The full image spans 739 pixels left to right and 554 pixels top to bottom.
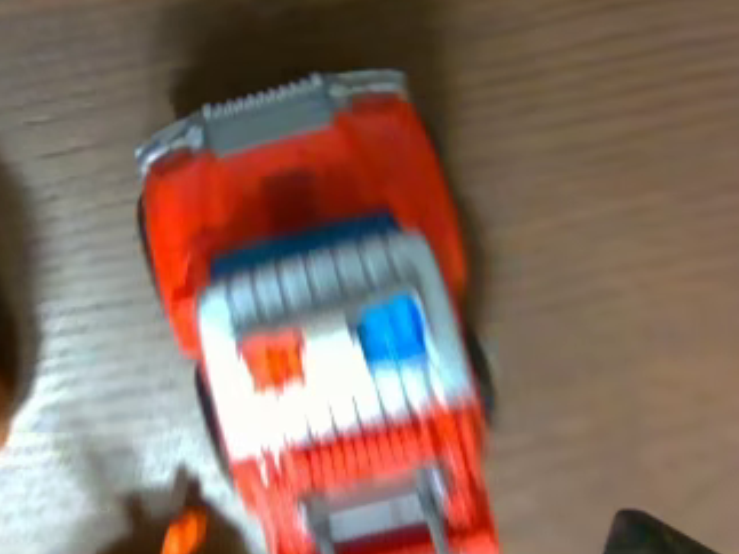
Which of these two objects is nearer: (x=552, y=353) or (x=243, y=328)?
(x=243, y=328)

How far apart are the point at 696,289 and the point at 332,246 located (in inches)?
4.65

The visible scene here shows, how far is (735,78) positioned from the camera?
17.9 cm

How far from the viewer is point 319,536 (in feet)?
0.462

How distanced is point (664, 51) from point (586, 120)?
2.1 cm

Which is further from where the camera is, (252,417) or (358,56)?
(358,56)

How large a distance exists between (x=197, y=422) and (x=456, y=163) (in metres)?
0.092

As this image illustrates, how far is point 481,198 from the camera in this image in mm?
180

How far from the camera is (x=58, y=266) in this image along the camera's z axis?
0.169 m

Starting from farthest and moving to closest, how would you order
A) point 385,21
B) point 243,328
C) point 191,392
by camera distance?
point 191,392 → point 385,21 → point 243,328

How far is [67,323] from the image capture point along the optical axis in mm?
175

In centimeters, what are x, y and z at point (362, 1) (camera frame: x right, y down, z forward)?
(-0.2, -5.8, 16.0)

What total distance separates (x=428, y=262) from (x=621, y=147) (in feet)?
0.283

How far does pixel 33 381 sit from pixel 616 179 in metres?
0.150

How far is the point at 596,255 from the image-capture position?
0.624ft

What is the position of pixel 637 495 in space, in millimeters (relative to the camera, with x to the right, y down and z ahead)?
(72, 61, 219)

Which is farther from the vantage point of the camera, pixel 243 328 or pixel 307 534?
pixel 307 534

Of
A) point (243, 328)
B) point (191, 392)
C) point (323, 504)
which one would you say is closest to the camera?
point (243, 328)

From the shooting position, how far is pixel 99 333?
17.7cm

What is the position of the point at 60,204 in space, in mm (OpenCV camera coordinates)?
(-72, -17, 164)

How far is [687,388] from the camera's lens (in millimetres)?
208

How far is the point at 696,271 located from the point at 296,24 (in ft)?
0.373

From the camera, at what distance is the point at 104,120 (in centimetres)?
15.9
